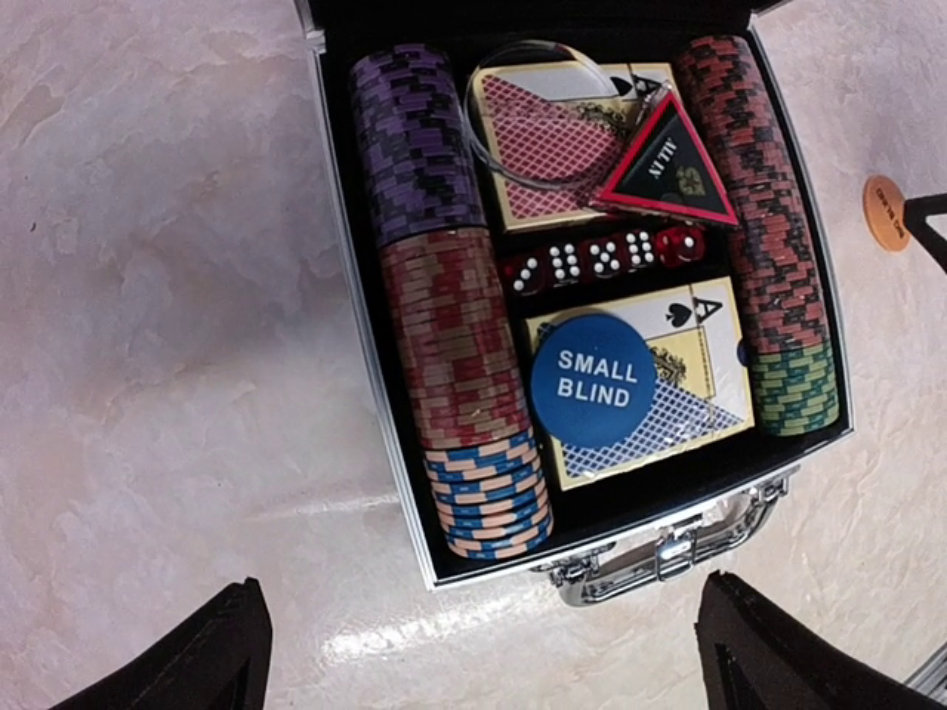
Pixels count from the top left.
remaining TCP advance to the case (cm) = 7.8
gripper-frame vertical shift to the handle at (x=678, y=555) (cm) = down by 8.5
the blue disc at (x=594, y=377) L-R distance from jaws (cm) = right by 4.1
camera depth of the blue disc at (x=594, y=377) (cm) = 18.3
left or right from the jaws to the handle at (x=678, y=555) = right
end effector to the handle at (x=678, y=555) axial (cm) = 8.7
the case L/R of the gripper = right
